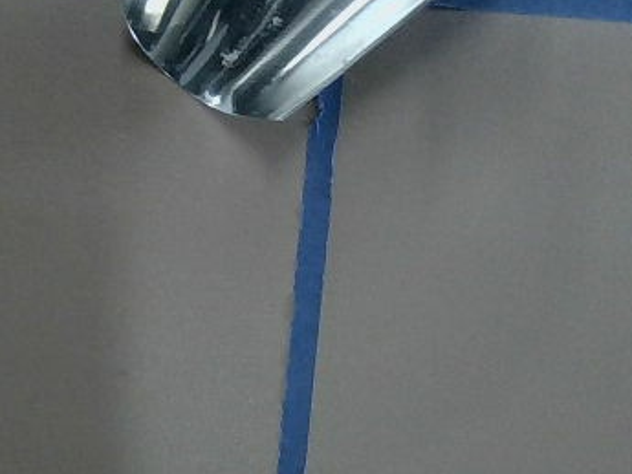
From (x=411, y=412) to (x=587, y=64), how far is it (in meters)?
0.133

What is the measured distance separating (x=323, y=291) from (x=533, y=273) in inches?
2.85

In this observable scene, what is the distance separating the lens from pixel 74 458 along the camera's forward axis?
0.298 metres

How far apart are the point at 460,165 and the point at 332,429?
10.3 centimetres

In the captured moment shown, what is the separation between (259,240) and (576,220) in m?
0.108

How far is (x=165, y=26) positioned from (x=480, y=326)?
14.9 centimetres

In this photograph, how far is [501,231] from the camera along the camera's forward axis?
0.299 metres

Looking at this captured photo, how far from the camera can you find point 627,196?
0.301 meters

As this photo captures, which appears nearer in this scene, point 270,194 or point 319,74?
point 319,74

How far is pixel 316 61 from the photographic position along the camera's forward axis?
262 mm

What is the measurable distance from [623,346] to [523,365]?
3.5cm

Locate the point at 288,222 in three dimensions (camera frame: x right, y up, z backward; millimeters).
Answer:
(-10, 5, -291)

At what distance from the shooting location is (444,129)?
29.1cm

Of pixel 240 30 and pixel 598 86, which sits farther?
pixel 598 86

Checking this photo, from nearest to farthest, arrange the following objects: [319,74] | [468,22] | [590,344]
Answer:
[319,74], [468,22], [590,344]

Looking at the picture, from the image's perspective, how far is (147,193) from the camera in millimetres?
285

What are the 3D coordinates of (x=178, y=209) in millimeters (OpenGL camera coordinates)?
(-47, 9, -287)

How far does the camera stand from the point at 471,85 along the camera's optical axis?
290 mm

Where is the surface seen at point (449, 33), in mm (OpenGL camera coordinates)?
(44, 68, -286)

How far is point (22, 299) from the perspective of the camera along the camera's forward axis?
287 mm

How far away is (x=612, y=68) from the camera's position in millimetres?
293

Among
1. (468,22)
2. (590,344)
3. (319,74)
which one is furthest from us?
(590,344)
